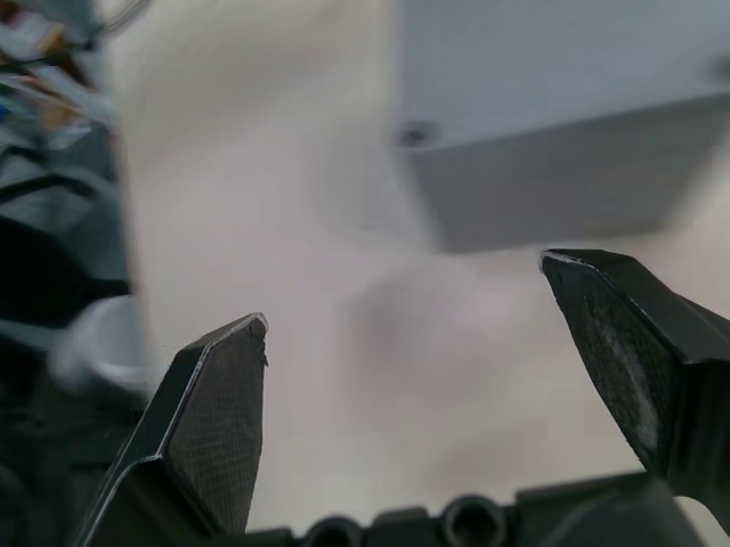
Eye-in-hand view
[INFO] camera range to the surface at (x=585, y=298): 8.5 centimeters.
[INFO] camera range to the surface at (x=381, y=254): 14.4 centimeters.
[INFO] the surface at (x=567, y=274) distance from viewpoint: 9.4 centimeters.
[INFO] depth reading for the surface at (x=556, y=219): 11.6 centimeters.
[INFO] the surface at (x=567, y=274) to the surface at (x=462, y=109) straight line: 4.1 centimeters.
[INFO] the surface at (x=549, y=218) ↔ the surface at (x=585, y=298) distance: 3.7 centimeters.
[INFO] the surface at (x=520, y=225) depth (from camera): 11.9 centimeters.
